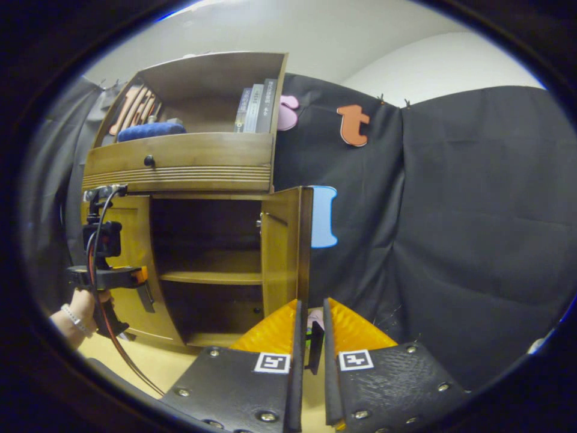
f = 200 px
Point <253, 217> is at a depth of 694 millimeters.
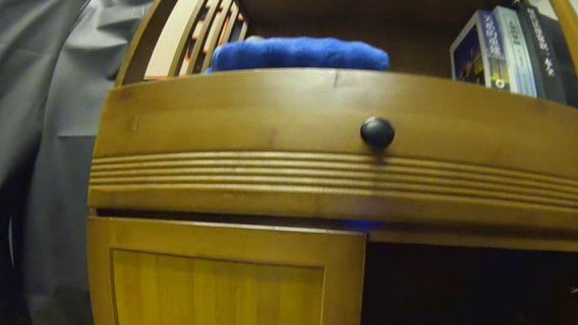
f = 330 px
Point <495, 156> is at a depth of 217 millimeters.
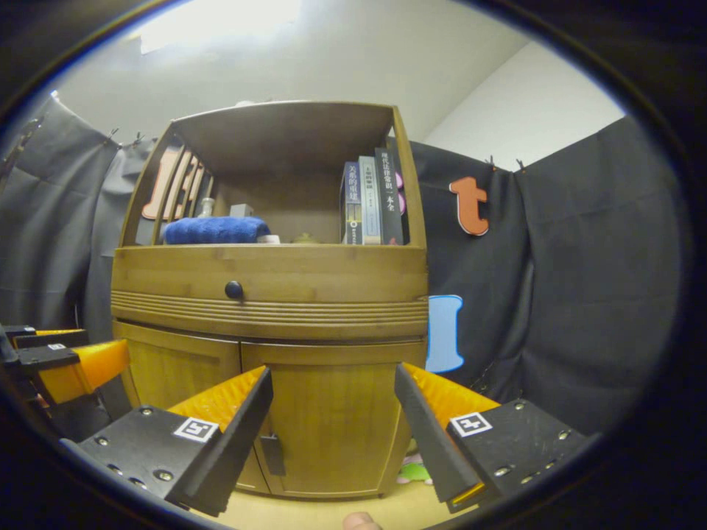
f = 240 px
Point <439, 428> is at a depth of 70 millimeters.
